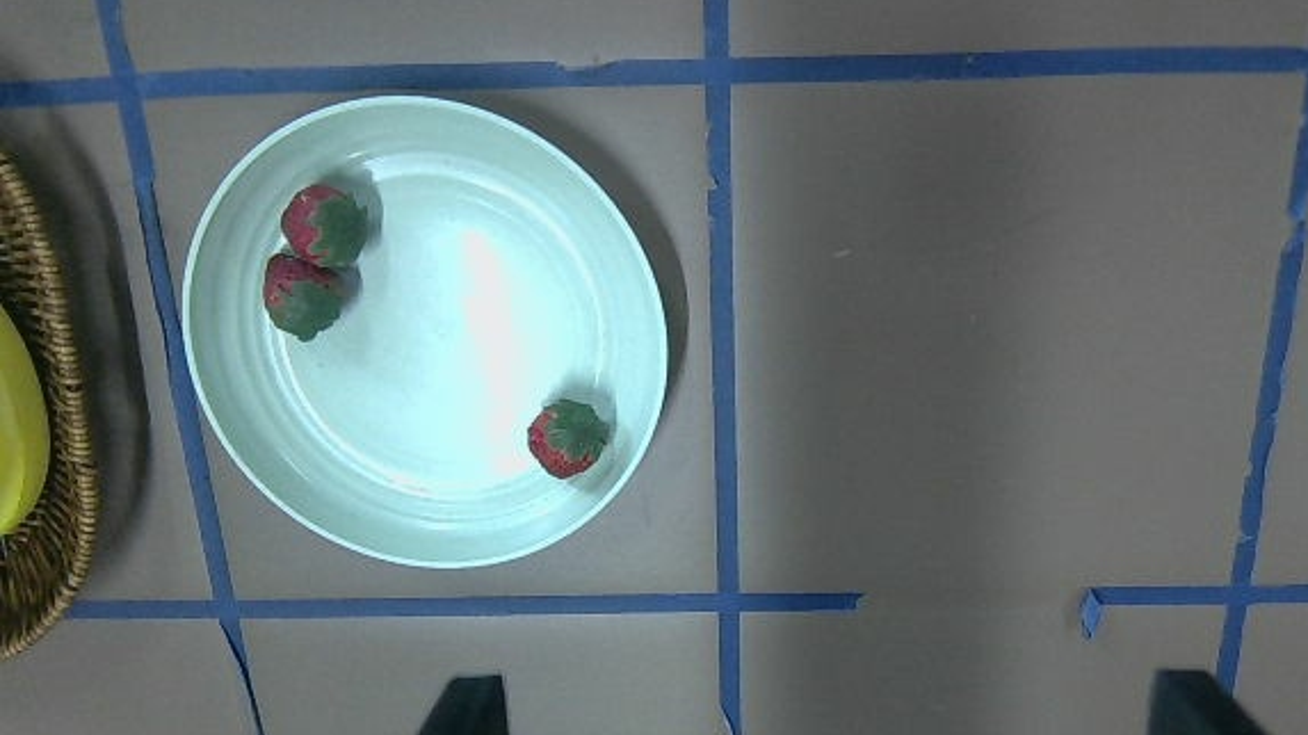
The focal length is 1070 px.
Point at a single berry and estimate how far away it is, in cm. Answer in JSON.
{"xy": [564, 439], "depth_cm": 43.9}
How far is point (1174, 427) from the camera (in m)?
0.472
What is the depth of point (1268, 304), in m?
0.454
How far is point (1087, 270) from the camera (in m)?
0.449
